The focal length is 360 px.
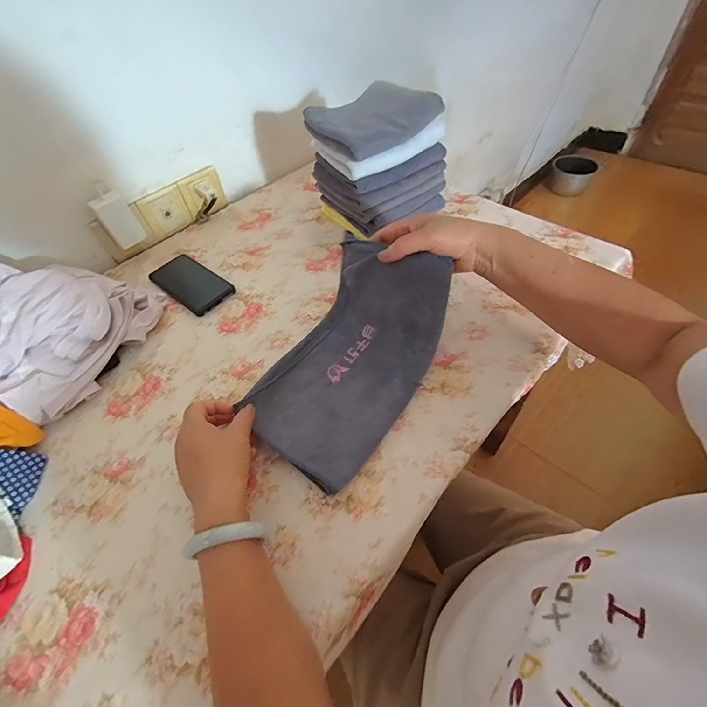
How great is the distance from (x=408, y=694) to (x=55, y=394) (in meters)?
0.564

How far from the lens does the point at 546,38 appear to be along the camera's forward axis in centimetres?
115.0

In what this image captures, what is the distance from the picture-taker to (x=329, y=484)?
1.243 ft

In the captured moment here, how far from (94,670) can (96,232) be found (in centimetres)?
64.6

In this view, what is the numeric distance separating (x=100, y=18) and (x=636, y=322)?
87.1cm

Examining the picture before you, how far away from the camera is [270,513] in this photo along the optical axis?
382mm

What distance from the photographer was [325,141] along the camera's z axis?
57.6 centimetres

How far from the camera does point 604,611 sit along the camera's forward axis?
24.7cm

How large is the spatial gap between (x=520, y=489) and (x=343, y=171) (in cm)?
105.8

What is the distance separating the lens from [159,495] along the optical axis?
0.407m

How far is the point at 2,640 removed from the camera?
13.02 inches

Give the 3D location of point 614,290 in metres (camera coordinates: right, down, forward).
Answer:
(0.272, -0.066, 0.372)

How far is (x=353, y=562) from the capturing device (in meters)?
0.349

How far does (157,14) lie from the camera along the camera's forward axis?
0.594 metres

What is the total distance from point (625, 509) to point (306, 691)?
116.7cm

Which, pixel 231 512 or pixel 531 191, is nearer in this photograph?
pixel 231 512

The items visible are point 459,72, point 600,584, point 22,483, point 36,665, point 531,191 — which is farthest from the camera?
point 531,191

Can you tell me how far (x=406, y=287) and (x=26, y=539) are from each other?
1.680 feet

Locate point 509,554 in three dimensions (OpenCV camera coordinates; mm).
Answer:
(193, 250, 444)

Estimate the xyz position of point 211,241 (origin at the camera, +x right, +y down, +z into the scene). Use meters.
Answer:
(-0.276, -0.217, 0.693)

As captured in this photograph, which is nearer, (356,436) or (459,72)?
(356,436)

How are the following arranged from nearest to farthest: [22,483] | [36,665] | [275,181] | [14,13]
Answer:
1. [36,665]
2. [22,483]
3. [14,13]
4. [275,181]

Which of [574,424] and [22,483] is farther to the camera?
[574,424]
